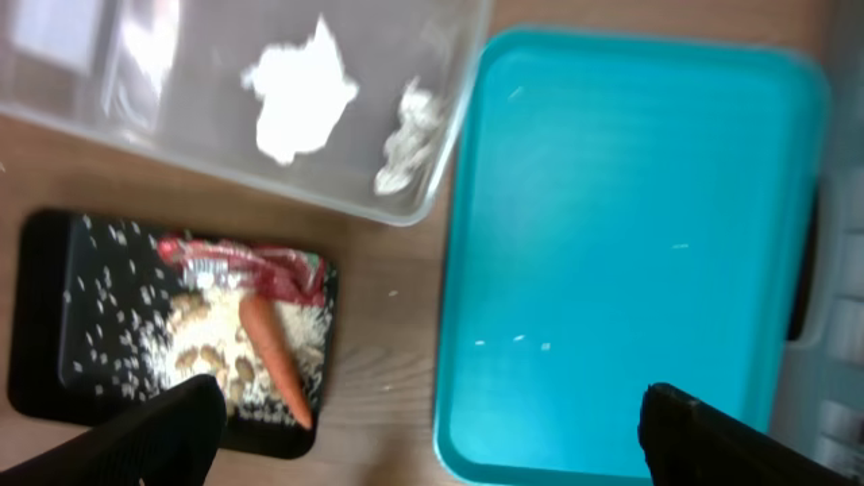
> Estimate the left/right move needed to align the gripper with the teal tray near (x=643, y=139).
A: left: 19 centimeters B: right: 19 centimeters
B
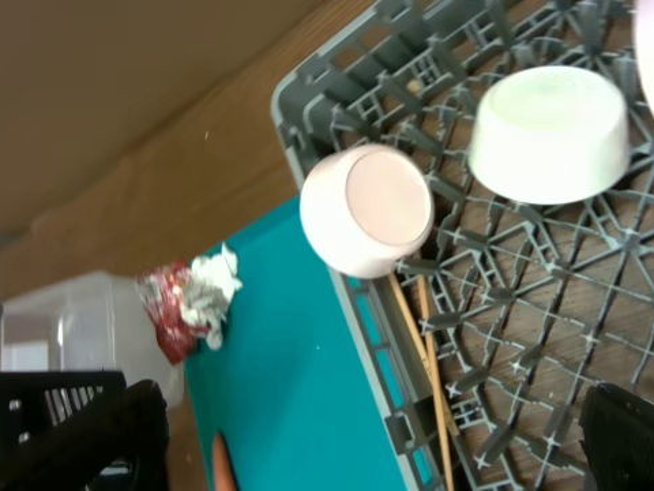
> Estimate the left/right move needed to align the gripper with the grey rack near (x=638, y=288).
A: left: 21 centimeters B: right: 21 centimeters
B
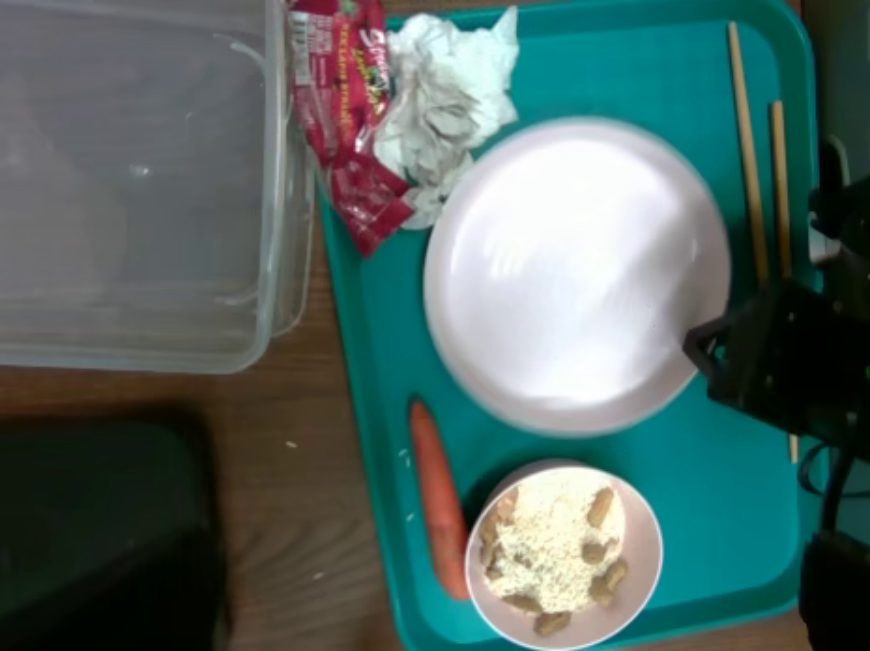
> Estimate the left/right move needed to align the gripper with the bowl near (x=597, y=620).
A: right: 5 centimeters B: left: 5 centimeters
A
